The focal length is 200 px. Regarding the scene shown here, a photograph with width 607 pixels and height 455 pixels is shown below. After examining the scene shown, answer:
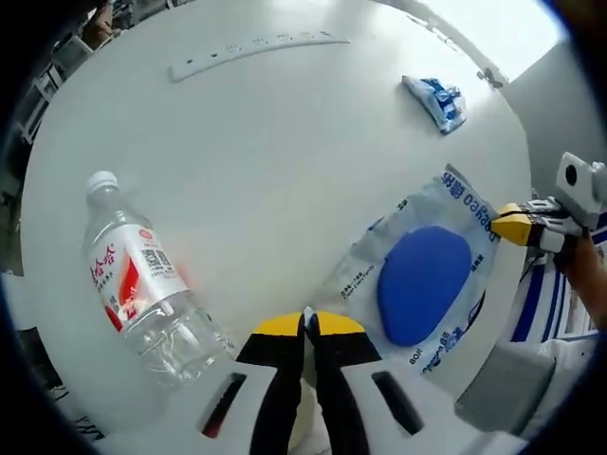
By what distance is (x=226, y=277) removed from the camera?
12.6 cm

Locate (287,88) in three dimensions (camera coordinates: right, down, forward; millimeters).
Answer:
(-22, -143, 172)

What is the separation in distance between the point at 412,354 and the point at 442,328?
35mm

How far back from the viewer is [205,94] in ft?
0.497

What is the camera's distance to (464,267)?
135 mm

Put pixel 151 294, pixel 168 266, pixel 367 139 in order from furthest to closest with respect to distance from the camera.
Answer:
pixel 367 139, pixel 168 266, pixel 151 294

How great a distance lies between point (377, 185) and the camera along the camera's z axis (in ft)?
0.552

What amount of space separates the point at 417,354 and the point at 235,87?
0.971 feet

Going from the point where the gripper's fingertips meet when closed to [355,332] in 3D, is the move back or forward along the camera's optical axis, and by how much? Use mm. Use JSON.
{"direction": "back", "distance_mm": 42}

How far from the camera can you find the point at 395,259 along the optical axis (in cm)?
13.7

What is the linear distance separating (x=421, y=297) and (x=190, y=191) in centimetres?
19.3

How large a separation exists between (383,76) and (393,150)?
0.491 ft

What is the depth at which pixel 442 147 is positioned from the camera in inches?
8.28

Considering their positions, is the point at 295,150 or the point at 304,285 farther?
the point at 295,150

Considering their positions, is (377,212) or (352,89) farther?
(352,89)

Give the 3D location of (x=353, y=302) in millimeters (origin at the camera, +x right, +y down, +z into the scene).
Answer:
(30, 52, 127)

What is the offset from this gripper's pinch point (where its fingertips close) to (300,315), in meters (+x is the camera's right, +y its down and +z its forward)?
(-0.002, -0.001, -0.020)

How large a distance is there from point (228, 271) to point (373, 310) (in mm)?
104

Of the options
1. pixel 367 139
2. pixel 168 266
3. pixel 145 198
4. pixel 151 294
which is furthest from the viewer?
pixel 367 139

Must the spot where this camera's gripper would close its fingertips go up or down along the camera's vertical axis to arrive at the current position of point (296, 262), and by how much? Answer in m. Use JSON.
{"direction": "up", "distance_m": 0.025}

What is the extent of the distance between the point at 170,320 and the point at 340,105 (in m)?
0.228

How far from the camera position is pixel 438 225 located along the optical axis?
148 mm

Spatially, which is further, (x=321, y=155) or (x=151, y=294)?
(x=321, y=155)

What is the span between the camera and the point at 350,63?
0.210m

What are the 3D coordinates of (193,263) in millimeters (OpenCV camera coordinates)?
(-82, 26, 122)

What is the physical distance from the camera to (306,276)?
139mm

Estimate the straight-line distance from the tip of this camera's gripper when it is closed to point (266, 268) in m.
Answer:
0.035
